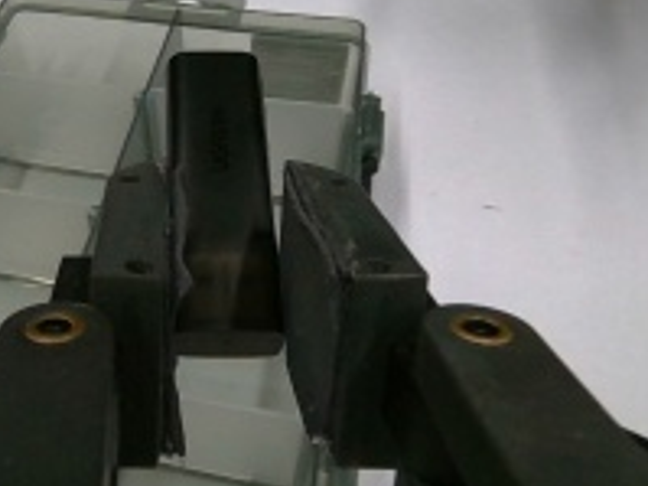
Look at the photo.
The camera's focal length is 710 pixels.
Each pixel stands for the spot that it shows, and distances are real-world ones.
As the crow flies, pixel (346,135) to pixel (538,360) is 145 mm.
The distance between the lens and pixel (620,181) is 270 mm.
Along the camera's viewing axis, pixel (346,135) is 212 mm out.
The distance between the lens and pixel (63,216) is 183 mm.
